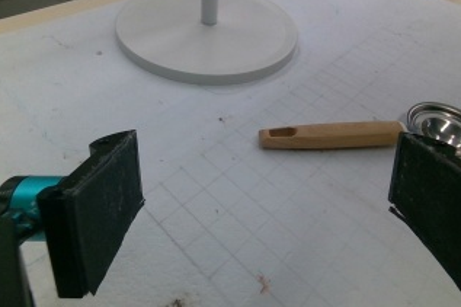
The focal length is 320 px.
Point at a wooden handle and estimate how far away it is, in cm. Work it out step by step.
Location: (365, 134)
Endpoints: (331, 124), (332, 148)
Span in pixels = sqrt((332 - 331)**2 + (148 - 124)**2) = 24 px
Real span ~ 1.9 cm
Distance from the camera = focal length * real span / span in pixels = 320 * 1.9 / 24 = 25.3 cm
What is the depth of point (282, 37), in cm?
36.1
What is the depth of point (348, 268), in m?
0.195
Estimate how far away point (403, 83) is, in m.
0.341
